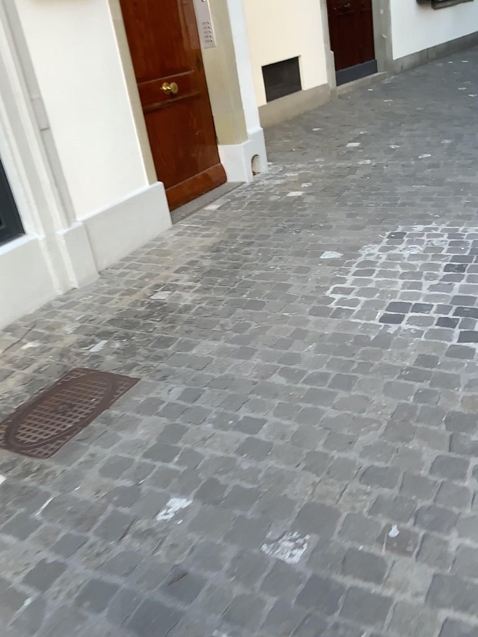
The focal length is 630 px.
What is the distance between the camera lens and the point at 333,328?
8.66 ft

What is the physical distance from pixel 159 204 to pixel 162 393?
2032mm

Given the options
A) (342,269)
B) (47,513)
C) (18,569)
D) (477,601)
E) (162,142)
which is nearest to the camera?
(477,601)

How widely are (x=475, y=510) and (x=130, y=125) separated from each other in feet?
10.1

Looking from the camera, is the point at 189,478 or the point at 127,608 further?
the point at 189,478

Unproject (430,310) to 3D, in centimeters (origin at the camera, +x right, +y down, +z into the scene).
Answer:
(81, -3, 265)

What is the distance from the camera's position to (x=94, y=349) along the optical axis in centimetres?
280

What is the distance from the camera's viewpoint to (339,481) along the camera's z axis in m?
1.82

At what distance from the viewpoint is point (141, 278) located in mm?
3489

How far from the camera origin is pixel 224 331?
277cm

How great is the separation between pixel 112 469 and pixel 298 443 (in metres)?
0.60

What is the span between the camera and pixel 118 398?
2.42m

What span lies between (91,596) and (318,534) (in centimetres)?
60

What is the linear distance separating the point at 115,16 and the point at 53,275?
157 centimetres

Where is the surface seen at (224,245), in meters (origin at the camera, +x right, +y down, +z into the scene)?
(-0.09, -0.43, 3.76)

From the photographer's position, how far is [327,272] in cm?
318

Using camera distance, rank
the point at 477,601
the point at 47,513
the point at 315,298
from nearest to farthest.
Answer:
the point at 477,601
the point at 47,513
the point at 315,298

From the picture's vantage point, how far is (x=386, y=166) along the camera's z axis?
4.77m

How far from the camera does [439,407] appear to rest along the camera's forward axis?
2.06 metres

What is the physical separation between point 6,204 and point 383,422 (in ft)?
7.34

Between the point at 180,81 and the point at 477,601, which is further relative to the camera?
the point at 180,81

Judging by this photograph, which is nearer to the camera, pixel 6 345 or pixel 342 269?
pixel 6 345

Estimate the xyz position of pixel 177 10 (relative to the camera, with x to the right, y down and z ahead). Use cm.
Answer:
(-43, -213, 438)
